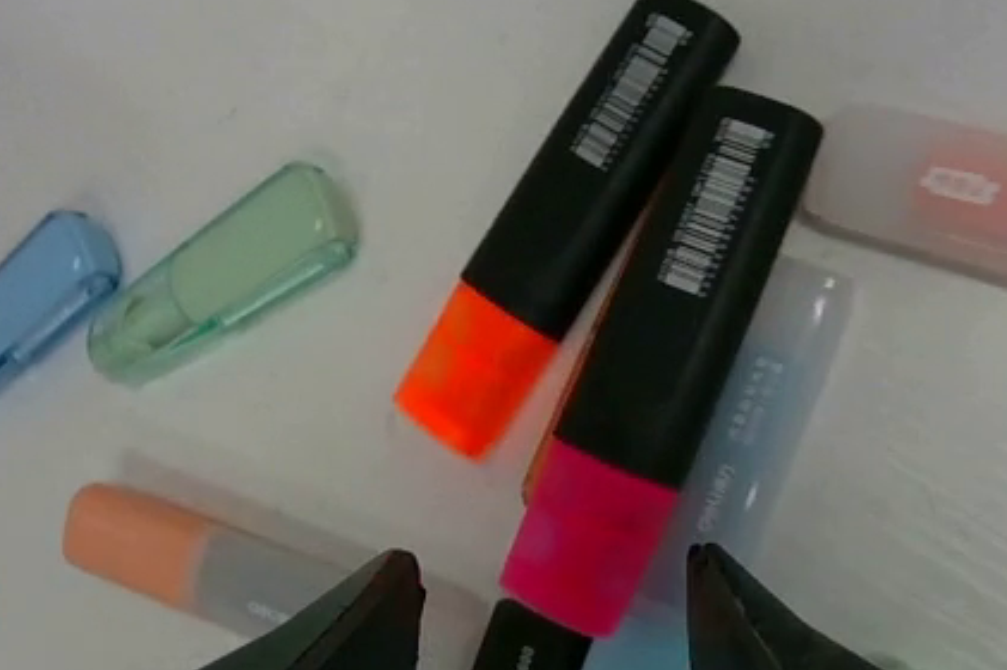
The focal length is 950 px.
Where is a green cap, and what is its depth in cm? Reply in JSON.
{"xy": [223, 276], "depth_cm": 22.8}
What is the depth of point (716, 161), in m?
0.172
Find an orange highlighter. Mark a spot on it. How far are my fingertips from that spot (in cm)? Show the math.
Where the fingertips would meet: at (552, 569), depth ≈ 14.9 cm
Orange highlighter: at (568, 199), depth ≈ 19.3 cm
Ahead = object depth - fingertip depth = 19.3 - 14.9 = 4.4 cm
Right of the fingertips ≈ 0.2 cm
Down from the fingertips ≈ -7.0 cm
Distance = √(ahead² + right² + down²) = √(4.4² + 0.2² + (-7.0)²) = 8.3 cm
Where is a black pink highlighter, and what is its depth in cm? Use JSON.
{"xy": [656, 345], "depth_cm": 17.4}
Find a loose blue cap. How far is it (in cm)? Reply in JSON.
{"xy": [8, 312], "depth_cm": 25.3}
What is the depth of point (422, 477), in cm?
22.2
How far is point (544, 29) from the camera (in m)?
0.210
